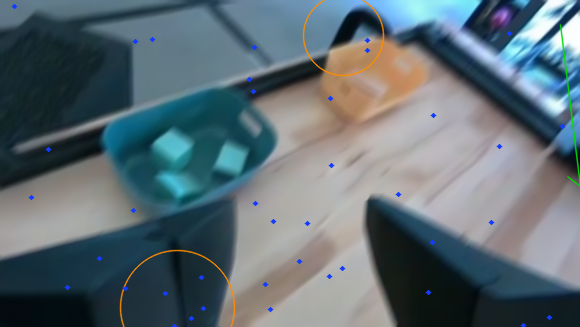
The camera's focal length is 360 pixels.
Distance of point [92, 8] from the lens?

1.763 m

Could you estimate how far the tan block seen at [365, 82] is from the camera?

0.535 m

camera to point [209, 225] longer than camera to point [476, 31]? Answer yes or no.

no

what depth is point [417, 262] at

0.078 m

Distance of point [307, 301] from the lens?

0.346 m

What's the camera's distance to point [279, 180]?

0.420 m

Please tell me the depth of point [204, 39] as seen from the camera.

1.885 m

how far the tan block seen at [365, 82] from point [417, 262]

0.485 m

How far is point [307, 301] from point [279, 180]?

0.137 m

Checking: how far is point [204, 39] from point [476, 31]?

1.789 m

